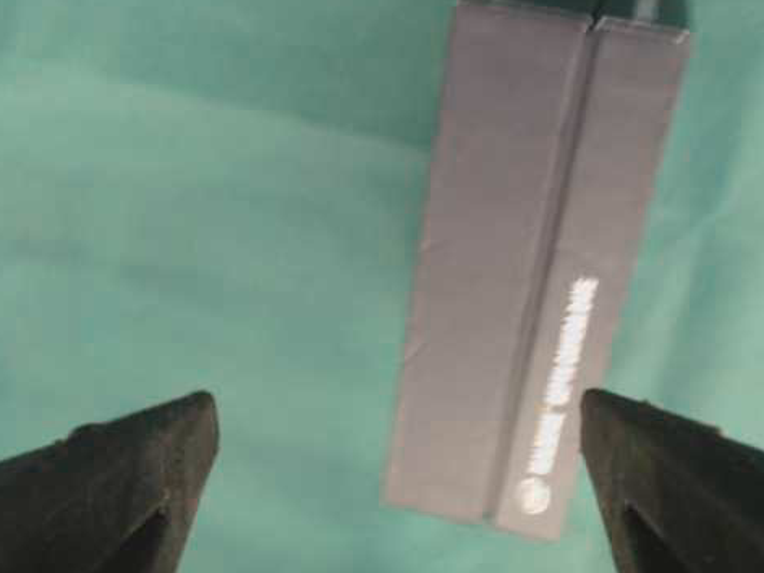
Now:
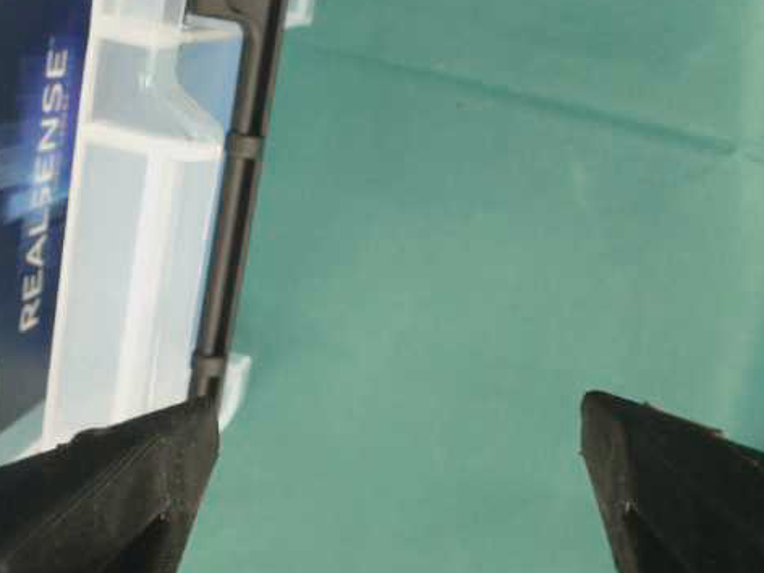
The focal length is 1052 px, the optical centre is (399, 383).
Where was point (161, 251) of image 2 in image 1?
out of view
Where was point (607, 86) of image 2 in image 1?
out of view
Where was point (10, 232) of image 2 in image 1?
out of view
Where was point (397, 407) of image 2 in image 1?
out of view
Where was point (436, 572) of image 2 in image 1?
out of view
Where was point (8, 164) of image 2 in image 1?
out of view
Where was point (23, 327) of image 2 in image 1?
out of view
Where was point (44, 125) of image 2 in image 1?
out of view
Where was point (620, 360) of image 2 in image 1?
out of view
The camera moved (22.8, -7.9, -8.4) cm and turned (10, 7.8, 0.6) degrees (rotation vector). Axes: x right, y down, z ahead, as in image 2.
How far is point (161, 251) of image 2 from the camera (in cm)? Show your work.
In image 1: out of view, so can't triangulate
Depth by eye ≈ 21.5 cm
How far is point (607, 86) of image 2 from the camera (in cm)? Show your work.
In image 1: out of view, so can't triangulate
Depth by eye ≈ 34.8 cm
